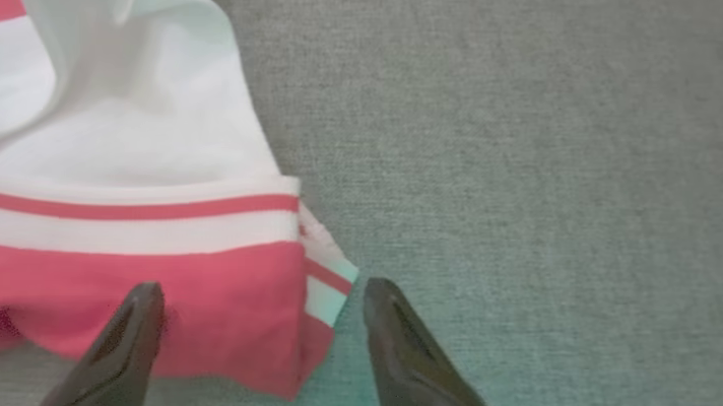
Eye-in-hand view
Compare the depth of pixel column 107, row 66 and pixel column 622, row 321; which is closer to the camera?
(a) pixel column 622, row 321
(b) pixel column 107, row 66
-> (b)
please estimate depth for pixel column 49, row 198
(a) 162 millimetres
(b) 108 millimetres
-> (b)
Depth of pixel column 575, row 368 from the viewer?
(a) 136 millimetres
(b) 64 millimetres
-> (a)
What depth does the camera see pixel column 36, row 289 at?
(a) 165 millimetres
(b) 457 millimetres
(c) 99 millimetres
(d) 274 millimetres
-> (c)
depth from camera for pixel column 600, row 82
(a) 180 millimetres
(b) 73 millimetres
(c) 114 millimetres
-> (a)
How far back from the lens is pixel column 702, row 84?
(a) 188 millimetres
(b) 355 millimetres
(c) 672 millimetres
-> (a)
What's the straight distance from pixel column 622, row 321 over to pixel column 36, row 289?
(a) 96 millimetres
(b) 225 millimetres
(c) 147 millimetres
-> (c)
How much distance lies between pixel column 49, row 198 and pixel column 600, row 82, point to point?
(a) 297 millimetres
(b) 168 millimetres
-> (b)
